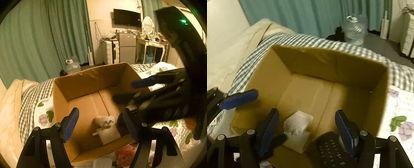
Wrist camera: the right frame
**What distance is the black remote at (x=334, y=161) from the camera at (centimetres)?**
11.8 centimetres, roughly.

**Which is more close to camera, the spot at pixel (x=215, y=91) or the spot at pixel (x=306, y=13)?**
That's the spot at pixel (x=215, y=91).

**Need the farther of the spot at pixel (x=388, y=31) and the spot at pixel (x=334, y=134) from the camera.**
The spot at pixel (x=388, y=31) is the farther one.

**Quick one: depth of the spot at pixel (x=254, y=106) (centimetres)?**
Its depth is about 19.8 centimetres.

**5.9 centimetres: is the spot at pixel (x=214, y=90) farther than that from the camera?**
Yes

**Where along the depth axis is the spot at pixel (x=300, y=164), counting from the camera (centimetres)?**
Depth: 13.7 centimetres.

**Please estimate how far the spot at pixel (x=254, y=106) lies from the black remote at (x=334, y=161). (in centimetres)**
~17.7 centimetres

